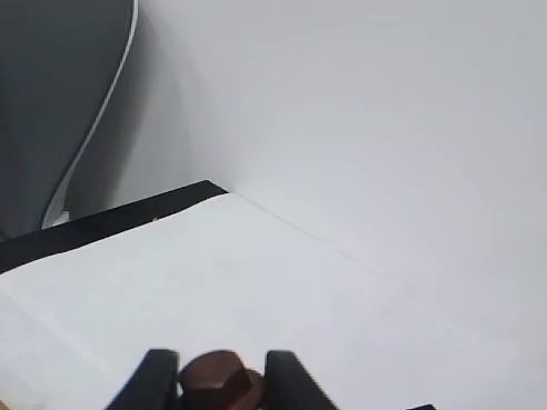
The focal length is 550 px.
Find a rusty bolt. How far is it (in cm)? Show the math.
Pixel: (221, 391)
Opposite edges: (182, 392), (261, 392)
Size in pixels = 261 - 182 = 79 px
Actual size ≈ 1.6 cm
Distance = focal length × actual size / size in pixels = 550 × 1.6 / 79 = 11.1 cm
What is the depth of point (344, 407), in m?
0.486
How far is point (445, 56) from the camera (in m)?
0.580
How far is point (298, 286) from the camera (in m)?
0.636
